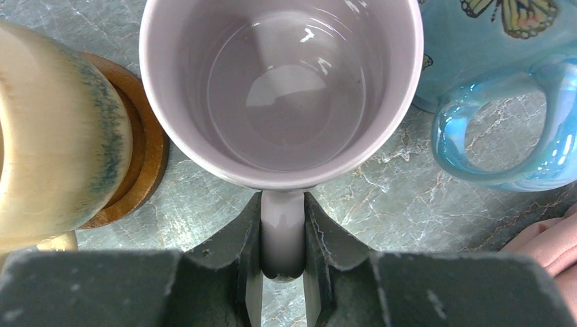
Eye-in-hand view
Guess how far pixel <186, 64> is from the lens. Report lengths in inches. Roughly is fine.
4 inches
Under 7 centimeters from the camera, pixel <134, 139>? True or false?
False
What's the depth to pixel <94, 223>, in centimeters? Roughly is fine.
18 centimeters
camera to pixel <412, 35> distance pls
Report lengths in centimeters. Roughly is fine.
9 centimeters
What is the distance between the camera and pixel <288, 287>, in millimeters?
199 millimeters
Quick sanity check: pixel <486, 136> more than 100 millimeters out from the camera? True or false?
True
